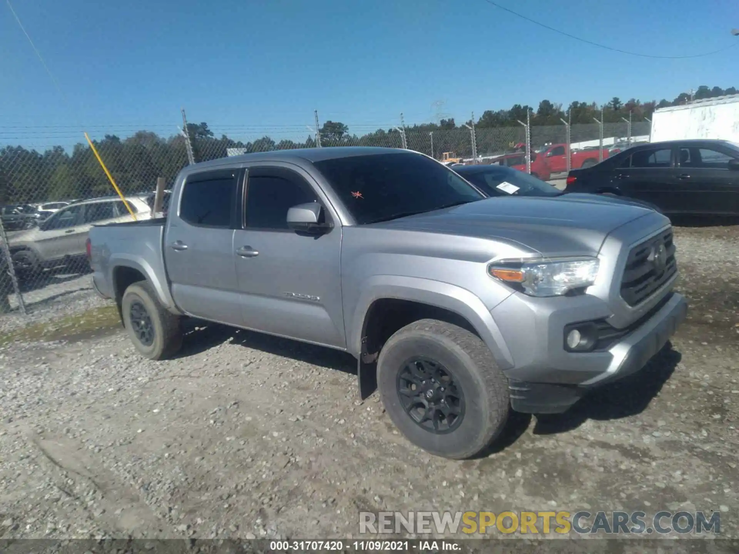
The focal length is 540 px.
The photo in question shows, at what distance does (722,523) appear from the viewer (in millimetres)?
2607

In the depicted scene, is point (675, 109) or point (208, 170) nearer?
point (208, 170)

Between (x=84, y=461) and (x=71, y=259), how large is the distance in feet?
29.2

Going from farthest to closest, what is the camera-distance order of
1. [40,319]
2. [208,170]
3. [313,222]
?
[40,319] > [208,170] > [313,222]

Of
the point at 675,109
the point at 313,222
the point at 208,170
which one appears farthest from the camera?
the point at 675,109

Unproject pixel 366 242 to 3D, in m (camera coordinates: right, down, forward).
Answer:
(-0.02, -0.22, 3.48)

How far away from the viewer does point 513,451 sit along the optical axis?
338 cm

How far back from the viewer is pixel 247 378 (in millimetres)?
4992

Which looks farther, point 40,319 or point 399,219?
point 40,319

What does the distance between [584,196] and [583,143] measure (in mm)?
22647

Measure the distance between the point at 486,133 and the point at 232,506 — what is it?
53.2ft

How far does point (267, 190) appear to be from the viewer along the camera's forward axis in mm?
4293

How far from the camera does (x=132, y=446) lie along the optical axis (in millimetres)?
3951

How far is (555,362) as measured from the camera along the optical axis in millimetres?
2811

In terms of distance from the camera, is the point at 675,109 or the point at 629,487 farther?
the point at 675,109

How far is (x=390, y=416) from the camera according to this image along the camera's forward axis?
3.58 m

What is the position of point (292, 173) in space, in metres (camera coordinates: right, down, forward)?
(-0.59, -0.79, 4.09)

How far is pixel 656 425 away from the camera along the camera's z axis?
11.4 ft

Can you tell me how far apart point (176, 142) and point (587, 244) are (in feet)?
30.7

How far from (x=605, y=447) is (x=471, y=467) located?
2.78 ft

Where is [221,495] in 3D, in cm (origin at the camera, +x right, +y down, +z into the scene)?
(-90, 133, 326)

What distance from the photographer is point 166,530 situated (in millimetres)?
2996

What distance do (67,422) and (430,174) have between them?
3679mm
